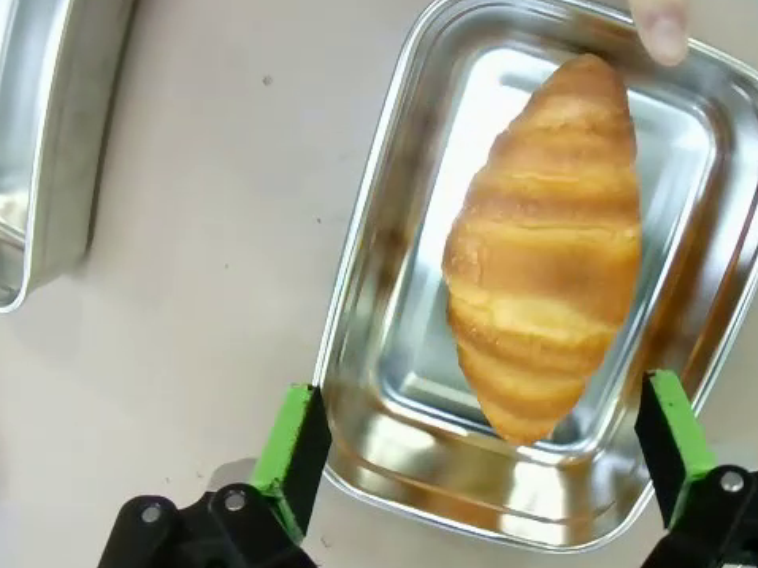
Width across the bread, please. Reply in plain English.
=> I'd say 6.6 cm.
What is the depth value of the bread? Reply in plain English.
=> It's about 17.8 cm away.
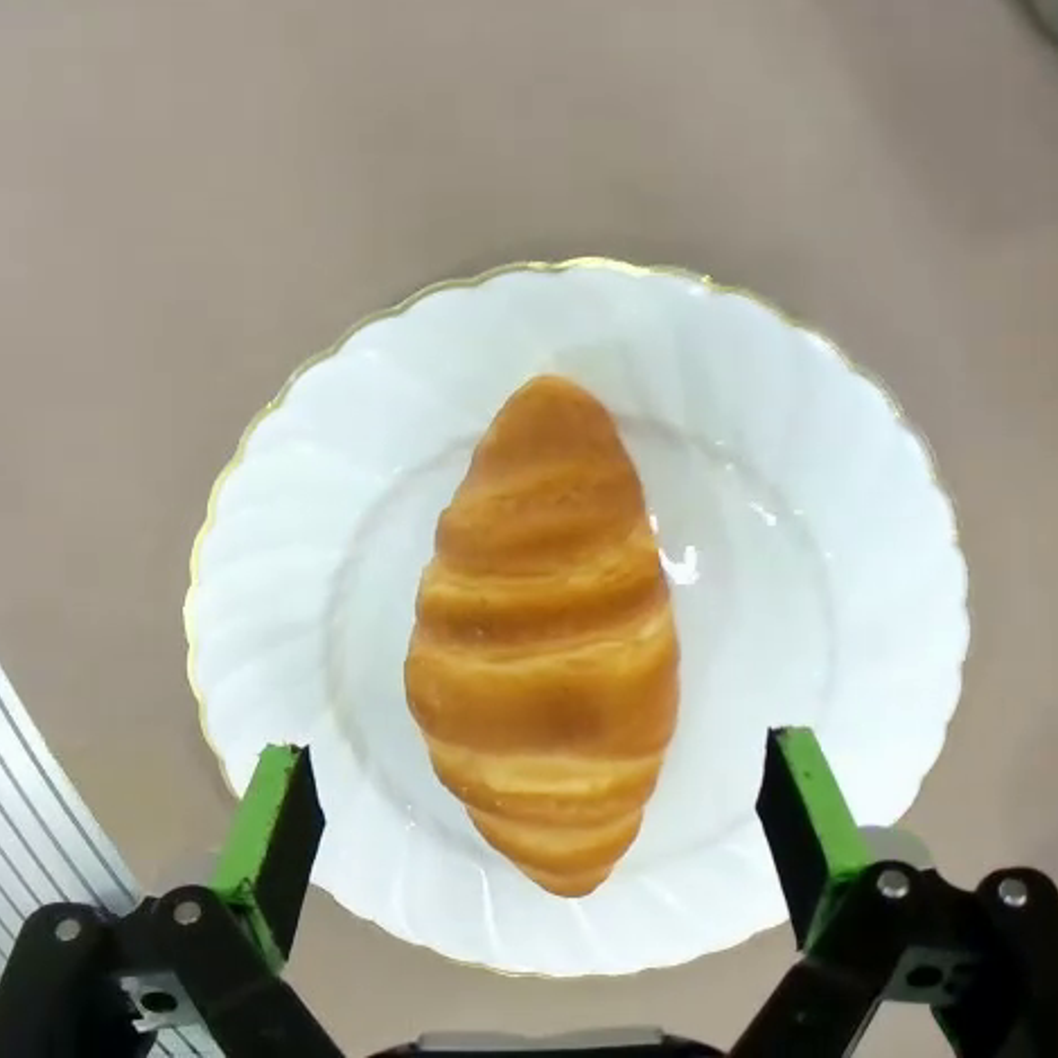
Width across the croissant, please. Reply in plain English.
=> I'd say 6.4 cm.
What is the depth value of the croissant? Reply in plain English.
=> It's about 18.1 cm away.
